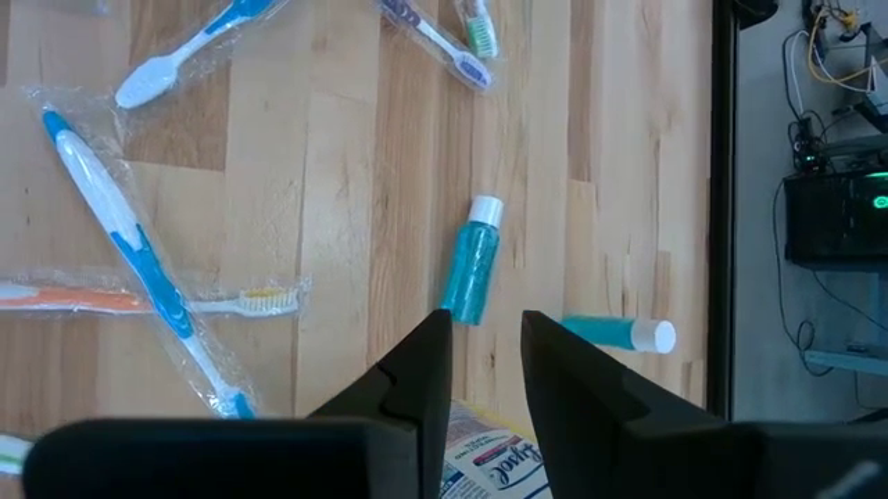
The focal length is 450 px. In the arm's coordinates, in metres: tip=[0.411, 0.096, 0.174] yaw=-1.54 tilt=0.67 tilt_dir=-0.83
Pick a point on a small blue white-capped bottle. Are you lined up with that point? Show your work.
Small blue white-capped bottle: at (640, 334)
Spot straight below the gripper: (300, 296)
Offset right in the picture ≈ 0.212 m
Offset up in the picture ≈ -0.028 m
Picture right, in the arm's axes = (cos(yaw), sin(yaw)) = (cos(-1.54), sin(-1.54)) = (0.031, -1.000)
Picture up, in the arm's axes = (-sin(yaw), cos(yaw)) = (1.000, 0.031)
Move = offset right * picture right + offset up * picture up = 0.212 * (0.031, -1.000) + (-0.028) * (1.000, 0.031) = (-0.021, -0.213) m
Goal = tip + move = (0.411, 0.096) + (-0.021, -0.213) = (0.390, -0.117) m
Length of the move = sqrt((-0.021)^2 + (-0.213)^2) = 0.214 m
Lined up (within 0.02 m)? 0.214 >= 0.02, so no
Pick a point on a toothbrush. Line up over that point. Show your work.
Toothbrush: at (149, 82)
Spot straight below the gripper: (300, 296)
Offset right in the picture ≈ -0.080 m
Offset up in the picture ≈ 0.106 m
Picture right, in the arm's axes = (cos(yaw), sin(yaw)) = (cos(-1.54), sin(-1.54)) = (0.031, -1.000)
Picture up, in the arm's axes = (-sin(yaw), cos(yaw)) = (1.000, 0.031)
Move = offset right * picture right + offset up * picture up = -0.080 * (0.031, -1.000) + 0.106 * (1.000, 0.031) = (0.104, 0.083) m
Goal = tip + move = (0.411, 0.096) + (0.104, 0.083) = (0.515, 0.179) m
Length of the move = sqrt(0.104^2 + 0.083^2) = 0.133 m
Lined up already (within 0.02 m)? 0.133 >= 0.02, so no
